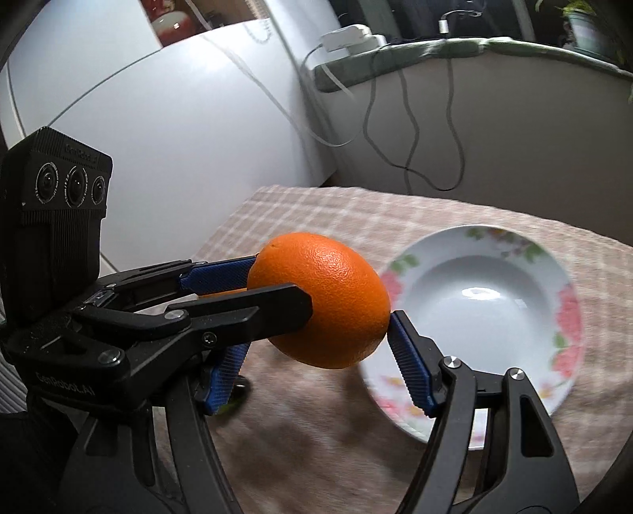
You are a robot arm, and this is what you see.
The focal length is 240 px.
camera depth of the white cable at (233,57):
39.5 cm
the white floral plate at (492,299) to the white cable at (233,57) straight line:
62.2 cm
